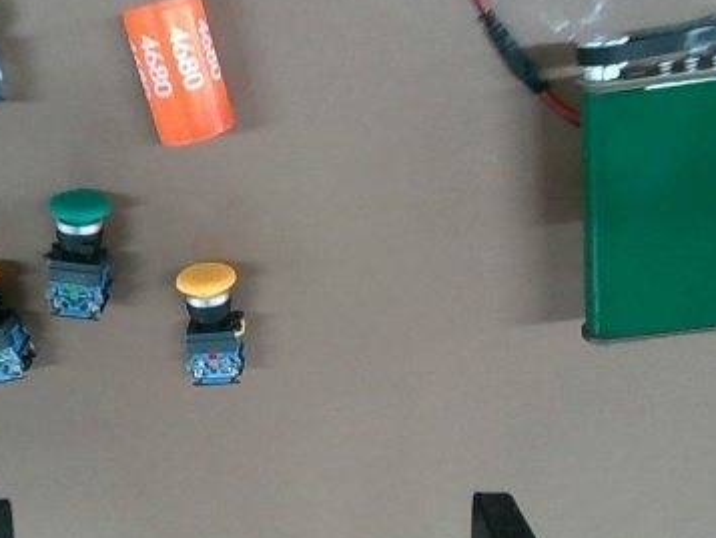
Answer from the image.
Find the orange-capped button and give the pixel.
Answer: 211,320
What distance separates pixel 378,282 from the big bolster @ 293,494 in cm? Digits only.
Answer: Big bolster not visible
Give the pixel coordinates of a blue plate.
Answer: No blue plate in view
